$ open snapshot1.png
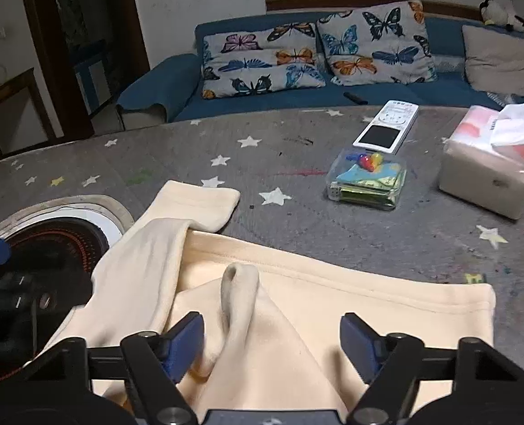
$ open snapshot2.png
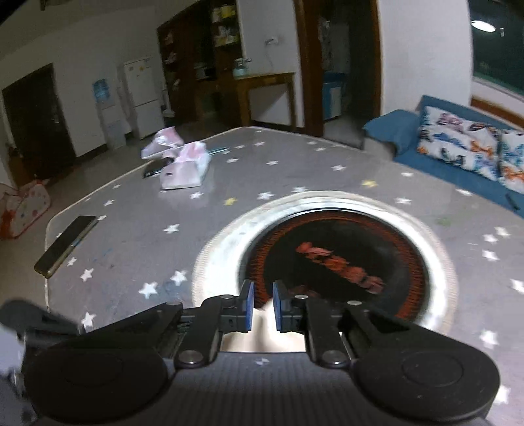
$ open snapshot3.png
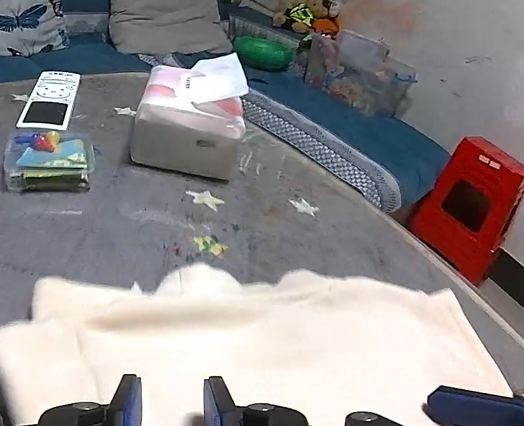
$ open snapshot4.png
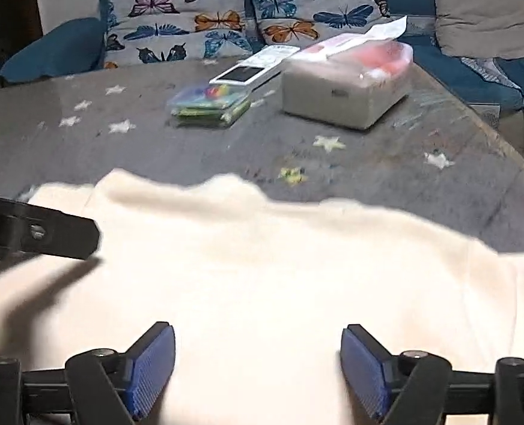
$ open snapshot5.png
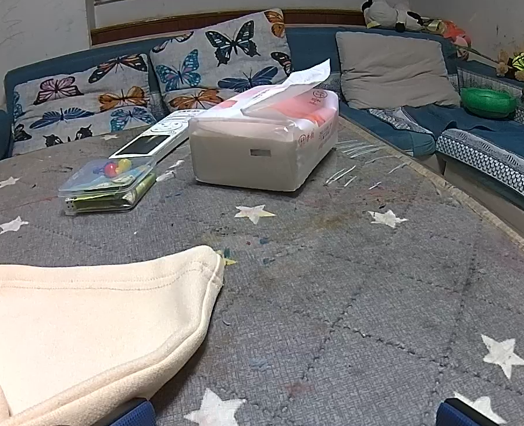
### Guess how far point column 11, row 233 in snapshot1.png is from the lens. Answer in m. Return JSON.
{"result_m": 0.34}

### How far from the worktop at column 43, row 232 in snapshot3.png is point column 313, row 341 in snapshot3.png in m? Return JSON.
{"result_m": 0.18}

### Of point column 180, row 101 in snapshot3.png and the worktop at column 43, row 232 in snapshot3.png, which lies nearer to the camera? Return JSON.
{"result": "worktop at column 43, row 232 in snapshot3.png"}

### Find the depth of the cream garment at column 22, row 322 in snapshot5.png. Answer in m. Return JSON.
{"result_m": 0.19}

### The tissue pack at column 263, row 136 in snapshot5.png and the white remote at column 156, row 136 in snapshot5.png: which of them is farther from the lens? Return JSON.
{"result": "white remote"}

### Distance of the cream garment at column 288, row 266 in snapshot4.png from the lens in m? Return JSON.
{"result_m": 0.20}

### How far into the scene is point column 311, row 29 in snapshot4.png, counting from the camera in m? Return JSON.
{"result_m": 1.80}

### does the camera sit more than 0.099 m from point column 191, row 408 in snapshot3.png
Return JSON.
{"result": true}

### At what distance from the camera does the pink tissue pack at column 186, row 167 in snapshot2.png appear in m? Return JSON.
{"result_m": 0.44}

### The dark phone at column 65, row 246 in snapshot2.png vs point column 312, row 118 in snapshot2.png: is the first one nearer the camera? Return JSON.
{"result": true}

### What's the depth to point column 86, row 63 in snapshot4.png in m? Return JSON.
{"result_m": 1.57}

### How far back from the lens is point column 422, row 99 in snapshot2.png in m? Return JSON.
{"result_m": 1.37}

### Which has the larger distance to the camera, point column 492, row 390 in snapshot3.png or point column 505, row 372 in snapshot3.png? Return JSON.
{"result": "point column 505, row 372 in snapshot3.png"}

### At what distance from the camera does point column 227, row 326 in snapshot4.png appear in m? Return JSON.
{"result_m": 0.17}

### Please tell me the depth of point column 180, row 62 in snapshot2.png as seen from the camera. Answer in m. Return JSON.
{"result_m": 3.21}

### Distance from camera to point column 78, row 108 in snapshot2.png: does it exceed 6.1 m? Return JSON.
{"result": false}

